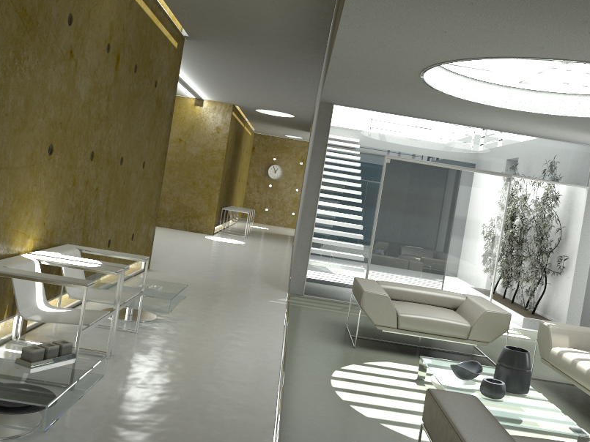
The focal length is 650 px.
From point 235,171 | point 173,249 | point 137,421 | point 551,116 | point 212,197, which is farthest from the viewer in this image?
point 235,171

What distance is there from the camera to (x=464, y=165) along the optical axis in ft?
29.5

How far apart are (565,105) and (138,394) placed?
17.7ft

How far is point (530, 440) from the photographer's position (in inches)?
123

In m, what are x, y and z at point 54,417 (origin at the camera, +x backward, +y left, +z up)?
(-3.09, 1.12, -0.92)

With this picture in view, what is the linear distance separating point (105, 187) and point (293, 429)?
3.61 meters

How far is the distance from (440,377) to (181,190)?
475 inches

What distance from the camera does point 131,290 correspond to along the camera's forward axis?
5.93 meters

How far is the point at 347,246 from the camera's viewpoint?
906cm

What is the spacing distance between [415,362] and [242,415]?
2.55 metres

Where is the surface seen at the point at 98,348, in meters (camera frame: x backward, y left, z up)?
(-5.02, 1.50, -0.98)

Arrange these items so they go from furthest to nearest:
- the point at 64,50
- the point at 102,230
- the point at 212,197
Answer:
the point at 212,197, the point at 102,230, the point at 64,50

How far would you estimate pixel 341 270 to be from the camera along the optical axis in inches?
357

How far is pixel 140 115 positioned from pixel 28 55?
122 inches

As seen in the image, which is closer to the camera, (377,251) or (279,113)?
(377,251)

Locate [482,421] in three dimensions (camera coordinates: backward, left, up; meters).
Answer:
(-2.79, -0.80, -0.86)

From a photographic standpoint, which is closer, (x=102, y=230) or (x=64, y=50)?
(x=64, y=50)

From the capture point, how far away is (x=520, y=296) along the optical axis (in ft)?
36.0

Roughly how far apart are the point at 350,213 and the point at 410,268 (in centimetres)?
113

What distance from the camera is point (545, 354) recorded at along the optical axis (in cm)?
591

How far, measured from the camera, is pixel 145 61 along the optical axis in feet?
23.9

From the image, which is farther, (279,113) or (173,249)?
(279,113)

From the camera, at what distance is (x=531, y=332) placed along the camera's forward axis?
29.3 feet
